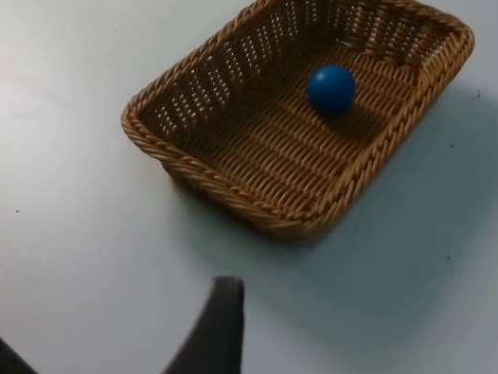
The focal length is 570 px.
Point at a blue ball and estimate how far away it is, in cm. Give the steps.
Pixel: (331, 85)
Edge pixels: (330, 64), (330, 115)
Span in pixels = 115 - 64 = 51 px
Physical span ≈ 4.6 cm
Distance from the camera = focal length × physical span / span in pixels = 570 × 4.6 / 51 = 51.4 cm
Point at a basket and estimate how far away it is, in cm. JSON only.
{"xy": [228, 122], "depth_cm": 53.7}
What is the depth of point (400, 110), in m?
0.541
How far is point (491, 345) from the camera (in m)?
0.397
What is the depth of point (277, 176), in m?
0.490
